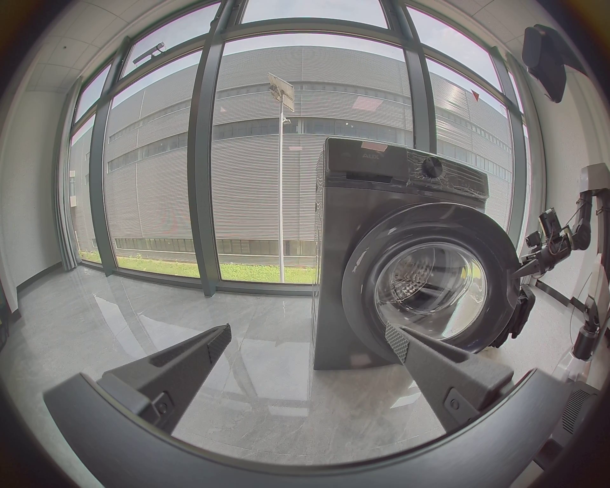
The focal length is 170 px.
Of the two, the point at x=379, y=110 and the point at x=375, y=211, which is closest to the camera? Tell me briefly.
The point at x=375, y=211, I think.
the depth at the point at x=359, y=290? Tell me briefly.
I'd say 0.430 m.
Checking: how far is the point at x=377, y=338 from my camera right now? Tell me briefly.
I'd say 0.501 m.
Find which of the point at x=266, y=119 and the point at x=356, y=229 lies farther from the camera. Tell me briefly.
The point at x=266, y=119, I'd say.
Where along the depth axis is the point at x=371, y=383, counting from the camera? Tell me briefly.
The camera is 0.521 m from the point at x=371, y=383.
